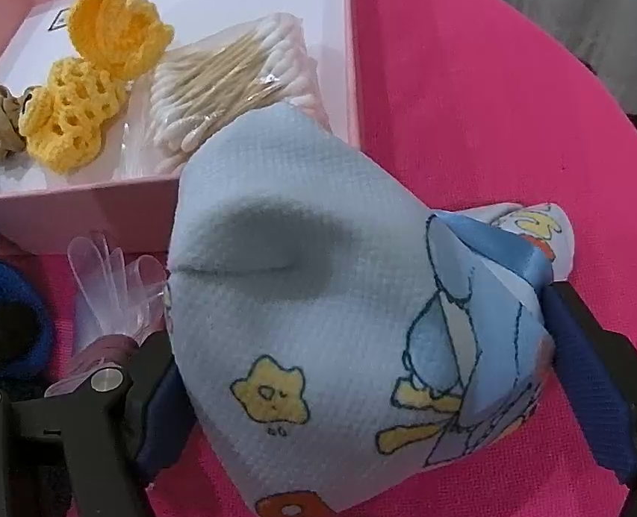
- Depth estimate for the box located at [107, 208], please. Roughly is fine.
- 5 in.
- What is the Euclidean distance between the box located at [107, 208] and the pink round table located at [540, 148]? Roughly is fine.
- 6 in.
- What distance is the light blue cartoon-print cloth located at [346, 320] from the camera at? Roughly is fine.
- 3 in.
- What is the Euclidean distance between the light blue cartoon-print cloth located at [346, 320] and the surface at [549, 383]? Roughly is fine.
- 3 in.
